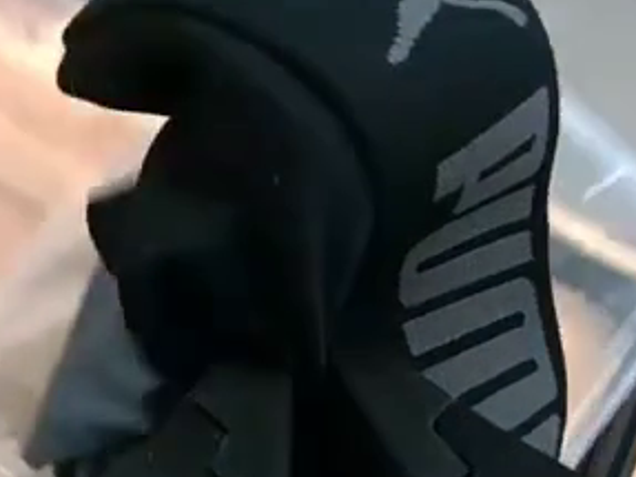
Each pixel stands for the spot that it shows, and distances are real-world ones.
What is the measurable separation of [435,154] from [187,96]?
0.037m

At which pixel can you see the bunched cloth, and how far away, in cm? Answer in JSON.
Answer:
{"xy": [207, 278], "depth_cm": 10.0}

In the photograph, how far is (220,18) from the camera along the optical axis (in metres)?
0.099

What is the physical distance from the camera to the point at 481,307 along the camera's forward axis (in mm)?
116

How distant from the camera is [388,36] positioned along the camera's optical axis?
101mm

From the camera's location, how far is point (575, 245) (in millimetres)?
444

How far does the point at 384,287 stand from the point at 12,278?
0.322 metres

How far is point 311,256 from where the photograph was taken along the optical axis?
0.314 feet

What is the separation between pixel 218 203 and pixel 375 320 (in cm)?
2.9

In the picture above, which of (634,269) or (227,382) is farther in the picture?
(634,269)

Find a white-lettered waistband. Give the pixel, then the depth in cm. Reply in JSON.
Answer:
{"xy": [481, 165], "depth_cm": 10.8}

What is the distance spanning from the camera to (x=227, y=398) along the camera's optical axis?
0.075m

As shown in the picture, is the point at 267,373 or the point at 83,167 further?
the point at 83,167

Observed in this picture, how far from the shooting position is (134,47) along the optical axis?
0.349 ft

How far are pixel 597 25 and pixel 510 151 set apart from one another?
1.659 metres

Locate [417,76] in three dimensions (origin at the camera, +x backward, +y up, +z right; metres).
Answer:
(-0.101, 0.022, 0.013)

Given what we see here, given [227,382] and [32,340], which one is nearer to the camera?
[227,382]

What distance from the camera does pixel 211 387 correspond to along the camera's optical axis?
78 mm

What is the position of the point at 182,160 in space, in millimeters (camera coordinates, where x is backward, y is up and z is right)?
(-106, 12, -20)
